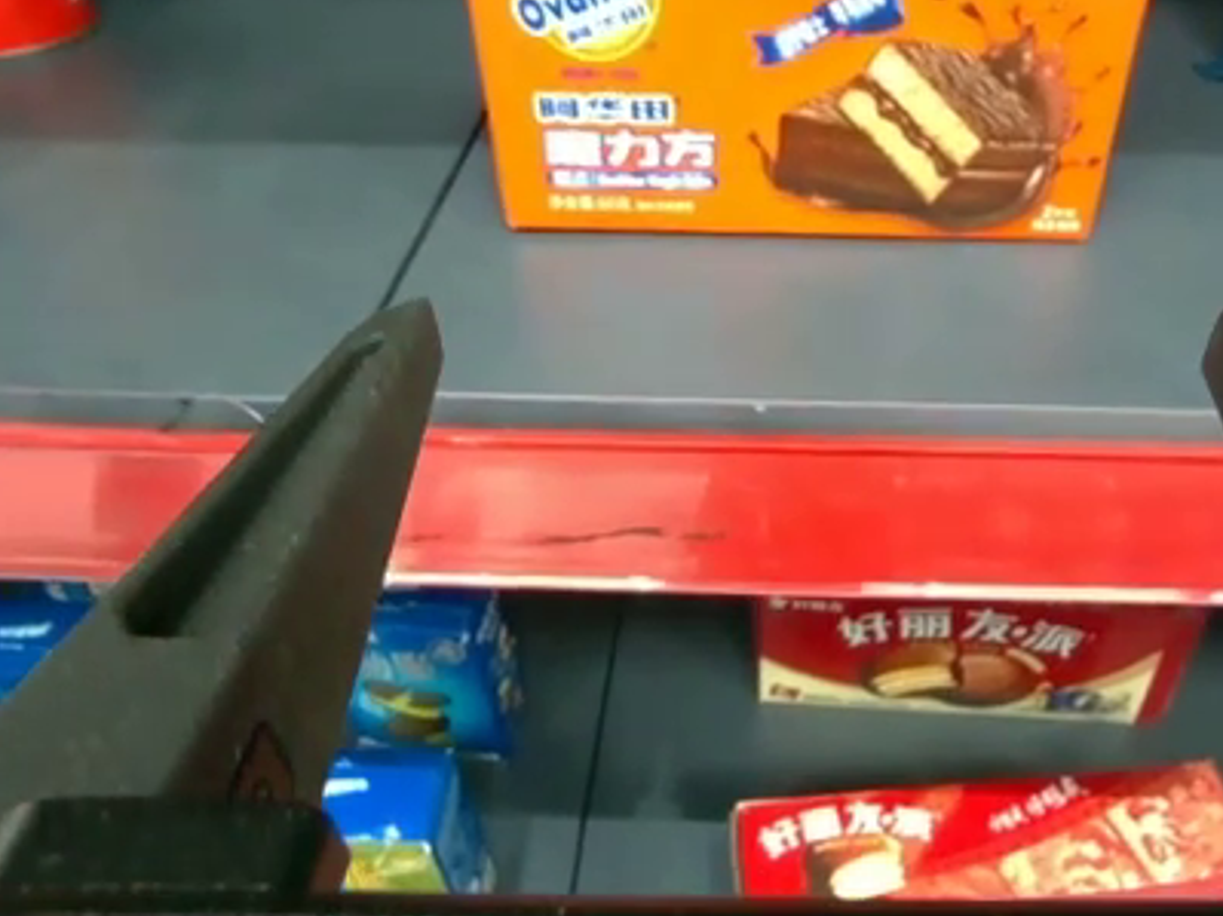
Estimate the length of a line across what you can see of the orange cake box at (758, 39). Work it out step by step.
True size: about 18.5 cm
Edges: (475, 38), (1134, 42)
Size in pixels = sqrt((1134 - 475)^2 + (42 - 38)^2) = 659 px
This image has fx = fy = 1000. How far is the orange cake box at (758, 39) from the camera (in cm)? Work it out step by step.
Depth = focal length * true size / size in pixels = 1000 * 18.5 / 659 = 28.1 cm
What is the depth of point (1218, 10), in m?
0.470
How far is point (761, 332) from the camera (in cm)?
27.1
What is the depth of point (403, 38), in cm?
42.9
